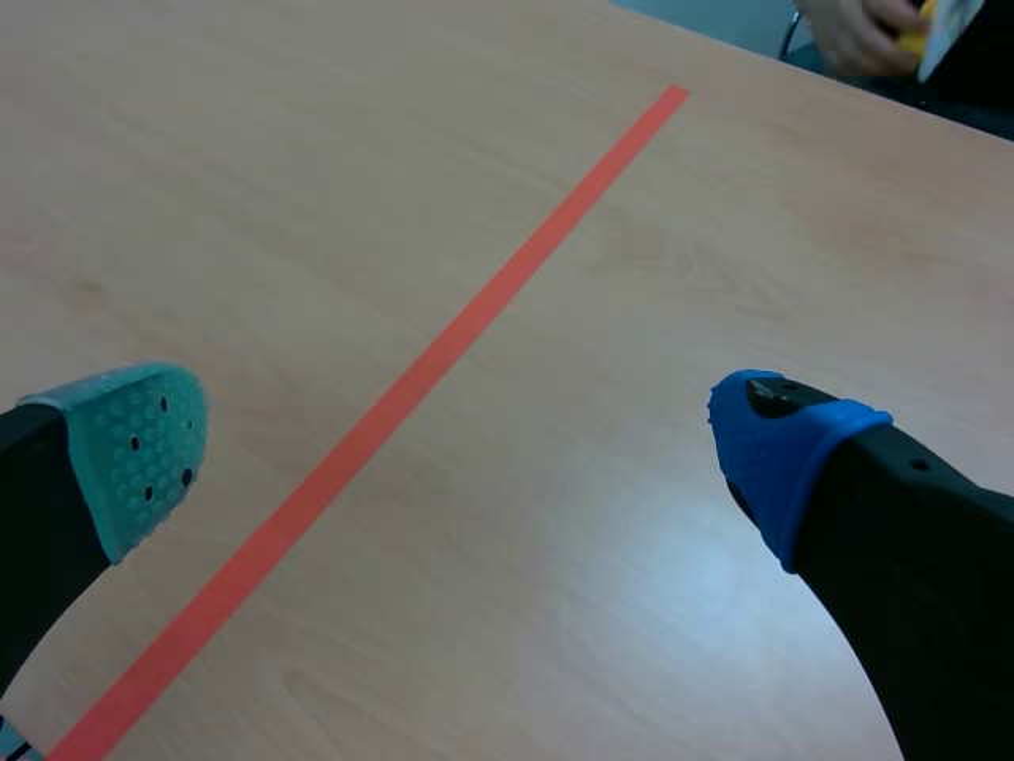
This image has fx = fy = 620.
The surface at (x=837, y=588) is 22.2 cm above the tabletop.
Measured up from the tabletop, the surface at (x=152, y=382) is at 22.6 cm.
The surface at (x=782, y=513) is 21.9 cm above the tabletop.
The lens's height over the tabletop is 30.9 cm.
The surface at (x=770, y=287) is 0.0 cm above the tabletop.
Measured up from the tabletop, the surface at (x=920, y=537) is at 24.1 cm.
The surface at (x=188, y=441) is 21.3 cm above the tabletop.
